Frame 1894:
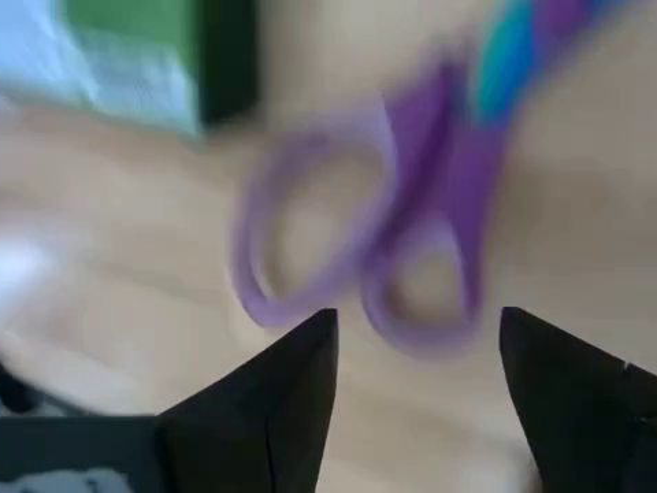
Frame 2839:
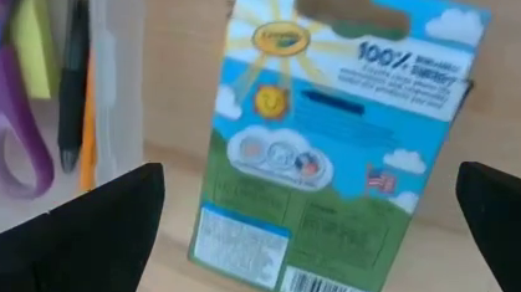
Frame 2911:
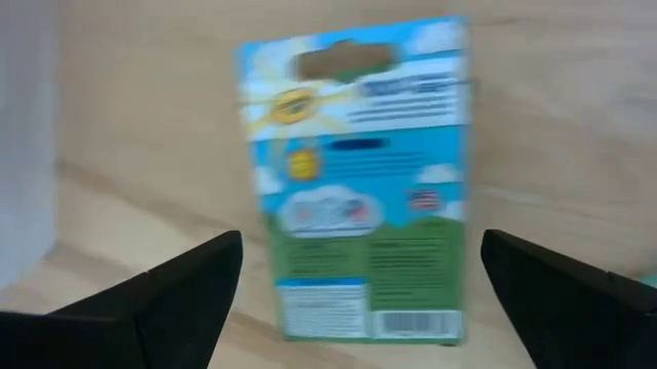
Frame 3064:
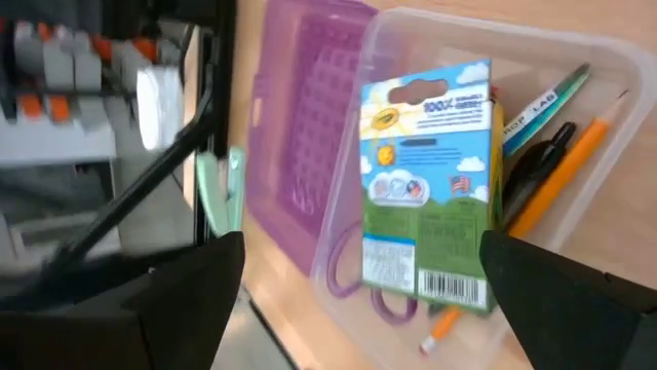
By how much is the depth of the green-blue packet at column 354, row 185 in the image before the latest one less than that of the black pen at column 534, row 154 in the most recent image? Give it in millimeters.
48 millimetres
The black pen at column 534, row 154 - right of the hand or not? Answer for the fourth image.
Yes
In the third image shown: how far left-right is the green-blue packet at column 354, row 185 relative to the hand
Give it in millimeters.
Left 2 millimetres
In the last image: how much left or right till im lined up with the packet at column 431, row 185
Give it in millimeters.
Right 39 millimetres
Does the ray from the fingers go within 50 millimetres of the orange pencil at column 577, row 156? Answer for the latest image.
No
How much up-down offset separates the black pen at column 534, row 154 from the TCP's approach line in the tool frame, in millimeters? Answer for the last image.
Up 15 millimetres
